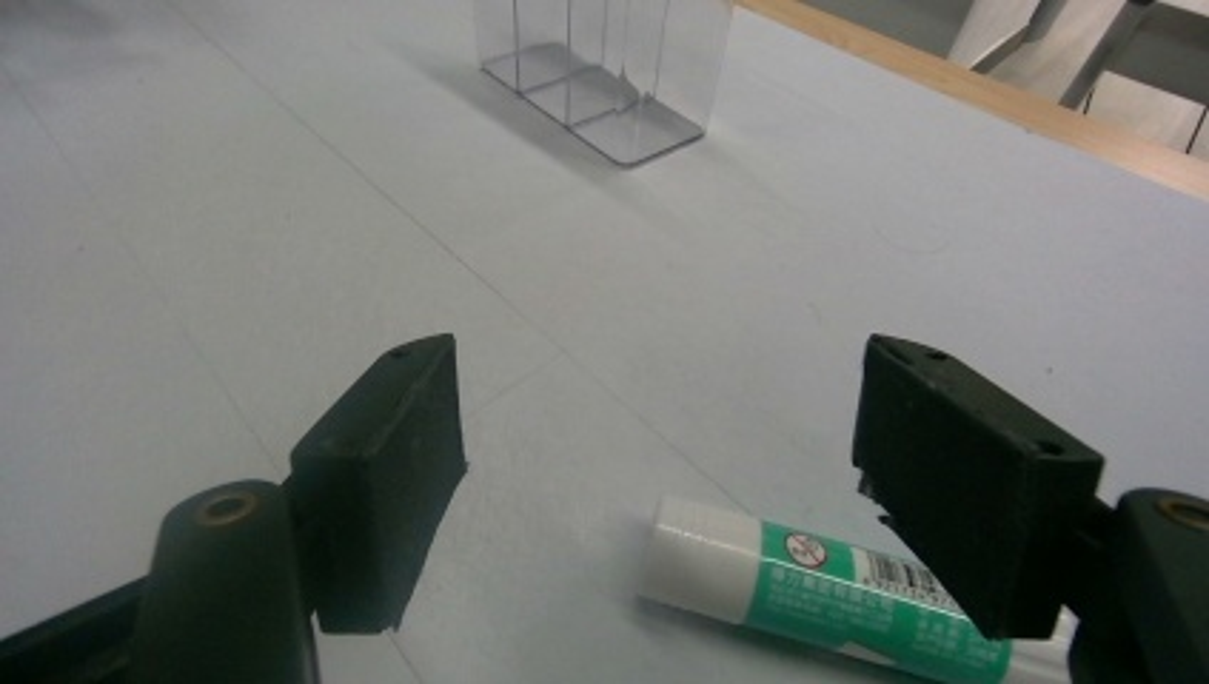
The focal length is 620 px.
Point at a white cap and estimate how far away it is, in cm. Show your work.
Location: (702, 548)
Edge pixels: (648, 546), (756, 573)
Size in the image = √((756 - 648)² + (573 - 546)²) = 111 px
Actual size ≈ 2.7 cm
Depth = focal length · actual size / size in the image = 620 · 2.7 / 111 = 15.1 cm
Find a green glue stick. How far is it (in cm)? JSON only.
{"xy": [745, 571], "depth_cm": 15.0}
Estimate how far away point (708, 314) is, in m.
0.23
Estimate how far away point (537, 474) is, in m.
0.19
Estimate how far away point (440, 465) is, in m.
0.09
